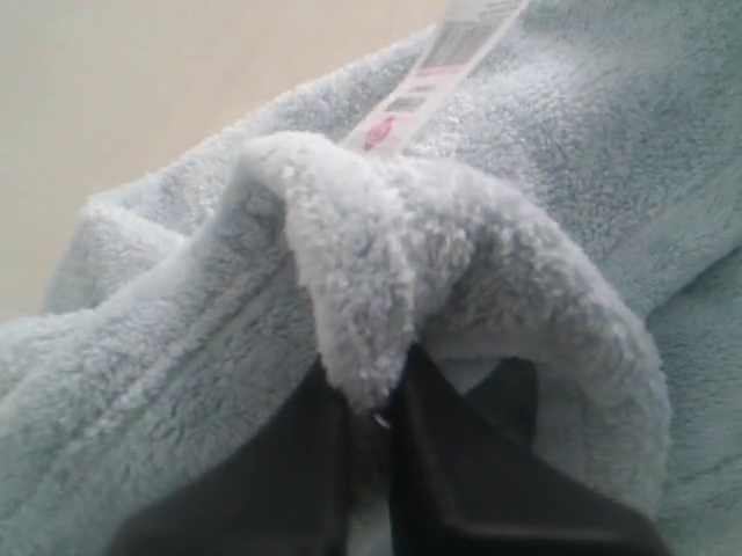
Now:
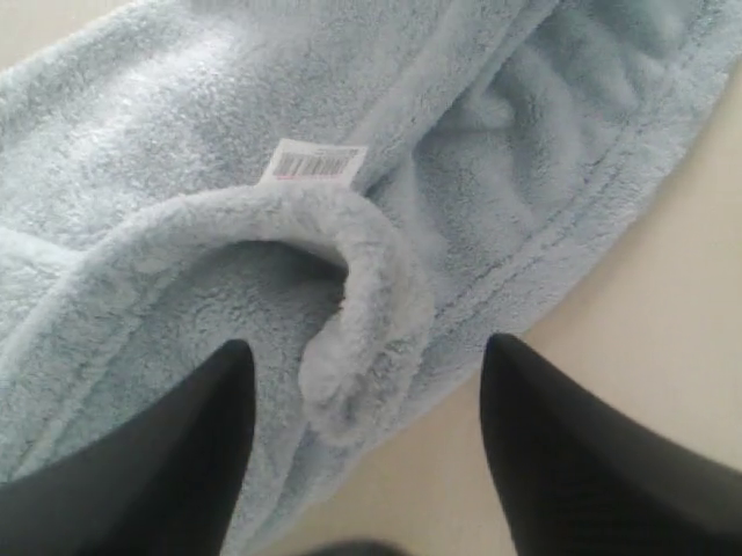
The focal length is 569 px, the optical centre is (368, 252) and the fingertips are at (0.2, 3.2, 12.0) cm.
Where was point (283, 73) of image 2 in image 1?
[636, 103]
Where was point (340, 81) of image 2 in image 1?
[699, 119]
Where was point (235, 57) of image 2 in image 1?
[584, 80]
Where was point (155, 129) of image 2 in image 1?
[492, 151]
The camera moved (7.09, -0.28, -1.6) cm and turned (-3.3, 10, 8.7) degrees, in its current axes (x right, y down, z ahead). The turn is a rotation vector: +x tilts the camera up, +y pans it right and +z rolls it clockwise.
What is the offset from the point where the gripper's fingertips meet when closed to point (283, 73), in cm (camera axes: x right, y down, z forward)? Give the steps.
In image 1: (636, 103)
Lens distortion: small
Without the rotation = (636, 103) rotated by (3.3, -10, -8.7) degrees = (500, 47)
Disparity in x = 500 - 283 = 217 px
Pixels from centre = 500 - 368 = 132 px
Depth = (focal length * move right - pixels from centre * move ahead) / disparity = (569 * 7.09 - 132 * (-1.6)) / 217 = (4034.21 - (-211.2)) / 217 = 4245.41 / 217 = 19.6 cm
Right of the camera = (x - centre x) * depth / focal length = (283 - 368) * 19.6 / 569 = -2.9 cm
Down from the camera = (y - centre y) * depth / focal length = (73 - 252) * 19.6 / 569 = -6.2 cm
From the fingertips = (right, down, depth) - fingertips = (-2.9, -6.2, 19.6) - (0.2, 3.2, 12.0) = (-3.1, -9.4, 7.6) cm
Between the fingers? no
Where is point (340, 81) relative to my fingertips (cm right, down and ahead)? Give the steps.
In image 1: (699, 119)
Lens distortion: small
Without the rotation = (699, 119) rotated by (3.3, -10, -8.7) degrees = (558, 57)
Disparity in x = 558 - 340 = 218 px
Pixels from centre = 558 - 368 = 190 px
Depth = (focal length * move right - pixels from centre * move ahead) / disparity = (569 * 7.09 - 190 * (-1.6)) / 218 = (4034.21 - (-304)) / 218 = 4338.21 / 218 = 19.9 cm
Right of the camera = (x - centre x) * depth / focal length = (340 - 368) * 19.9 / 569 = -1.0 cm
Down from the camera = (y - centre y) * depth / focal length = (81 - 252) * 19.9 / 569 = -6.0 cm
From the fingertips = (right, down, depth) - fingertips = (-1.0, -6.0, 19.9) - (0.2, 3.2, 12.0) = (-1.2, -9.2, 7.9) cm
Between the fingers? no
